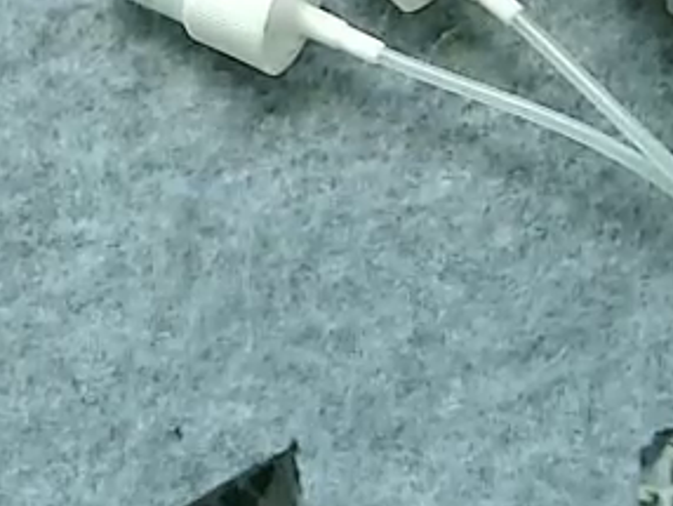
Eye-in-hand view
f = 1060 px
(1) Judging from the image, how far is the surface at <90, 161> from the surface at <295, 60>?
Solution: roughly 0.043 metres
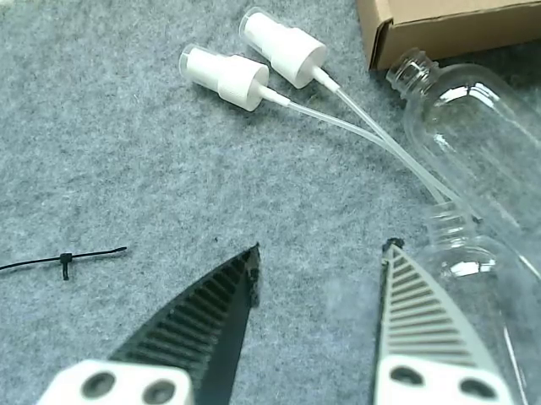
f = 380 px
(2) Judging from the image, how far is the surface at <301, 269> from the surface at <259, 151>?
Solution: roughly 0.063 metres
